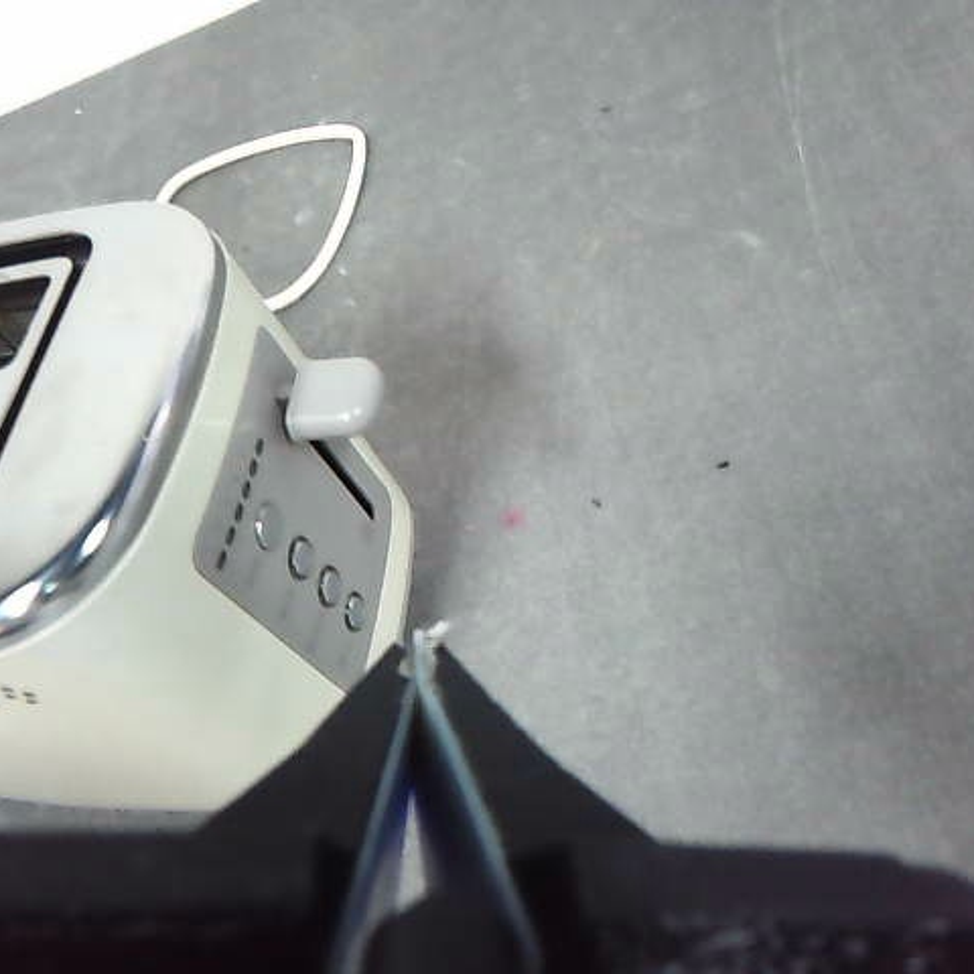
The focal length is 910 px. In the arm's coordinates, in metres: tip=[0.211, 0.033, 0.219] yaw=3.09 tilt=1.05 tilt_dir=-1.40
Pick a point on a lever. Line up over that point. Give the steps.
Lever: pixel (337, 396)
Spot straight below the gripper: (659, 935)
Offset right in the image ≈ -0.058 m
Offset up in the image ≈ 0.130 m
Image right, in the arm's axes = (cos(yaw), sin(yaw)) = (cos(3.09), sin(3.09)) = (-0.999, 0.052)
Image up, in the arm's axes = (-sin(yaw), cos(yaw)) = (-0.052, -0.999)
Move = offset right * image right + offset up * image up = -0.058 * (-0.999, 0.052) + 0.130 * (-0.052, -0.999) = (0.051, -0.133) m
New position = tip + move = (0.211, 0.033) + (0.051, -0.133) = (0.262, -0.100) m
Distance to move = sqrt(0.051^2 + (-0.133)^2) = 0.142 m
Already lined up (within 0.02 m)? 0.142 >= 0.02, so no
